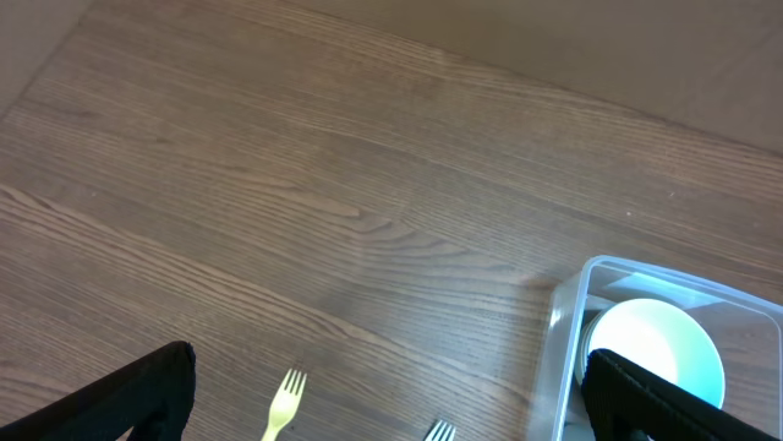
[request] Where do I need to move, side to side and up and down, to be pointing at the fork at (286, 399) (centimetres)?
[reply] 10.7 centimeters left; 26.4 centimeters down.
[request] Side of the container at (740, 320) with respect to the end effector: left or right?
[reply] Right.
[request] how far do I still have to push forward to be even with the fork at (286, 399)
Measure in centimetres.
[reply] 20.7 centimeters.
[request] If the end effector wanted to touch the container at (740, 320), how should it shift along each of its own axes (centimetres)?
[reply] 32.2 centimeters right; 17.0 centimeters down; 21.7 centimeters forward.
